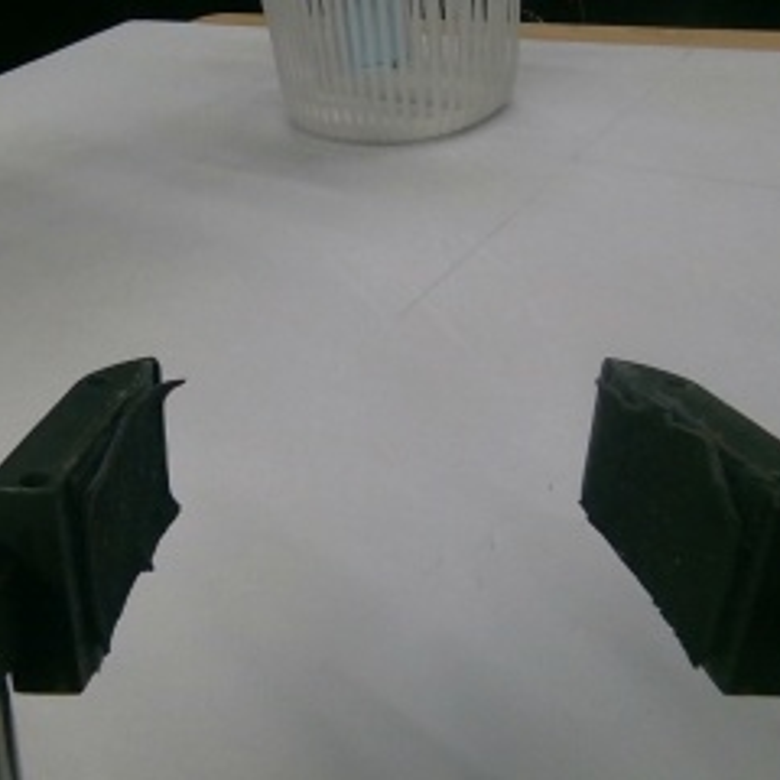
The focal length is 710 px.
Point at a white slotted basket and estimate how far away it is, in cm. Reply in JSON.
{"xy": [394, 66], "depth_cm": 32.0}
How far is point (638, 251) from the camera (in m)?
0.245
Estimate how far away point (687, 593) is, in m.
0.082
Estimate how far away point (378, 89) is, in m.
0.327
